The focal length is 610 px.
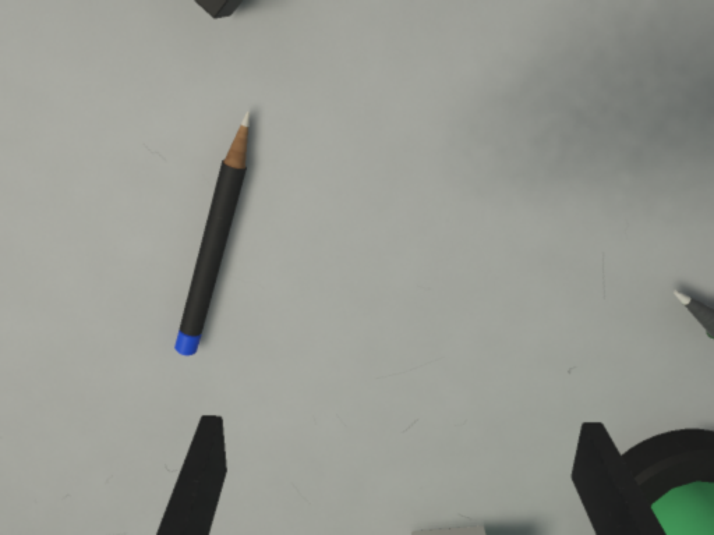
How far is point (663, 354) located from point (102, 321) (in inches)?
11.10

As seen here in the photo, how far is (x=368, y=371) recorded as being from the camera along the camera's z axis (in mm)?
310

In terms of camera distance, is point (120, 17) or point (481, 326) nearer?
point (120, 17)

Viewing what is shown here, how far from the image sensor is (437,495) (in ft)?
1.135

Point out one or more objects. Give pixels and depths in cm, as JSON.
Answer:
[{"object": "pen", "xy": [214, 243], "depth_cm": 26.6}]

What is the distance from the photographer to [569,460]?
1.116 feet

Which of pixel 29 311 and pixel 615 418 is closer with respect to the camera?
pixel 29 311

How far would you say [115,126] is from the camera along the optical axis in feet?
0.835

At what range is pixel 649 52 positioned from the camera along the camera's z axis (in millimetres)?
253

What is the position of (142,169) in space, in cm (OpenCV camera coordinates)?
(-9.3, -4.2, 26.2)

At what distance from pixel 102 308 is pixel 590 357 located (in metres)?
0.244

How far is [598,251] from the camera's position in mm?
289

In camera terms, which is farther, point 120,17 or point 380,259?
point 380,259

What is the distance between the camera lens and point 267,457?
32.9 centimetres

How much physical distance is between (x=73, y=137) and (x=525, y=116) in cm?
19.2

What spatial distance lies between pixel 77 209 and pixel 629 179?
24.7 cm

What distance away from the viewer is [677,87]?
25.9 cm

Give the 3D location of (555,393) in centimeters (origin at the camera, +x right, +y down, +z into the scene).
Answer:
(10.5, 6.7, 32.1)
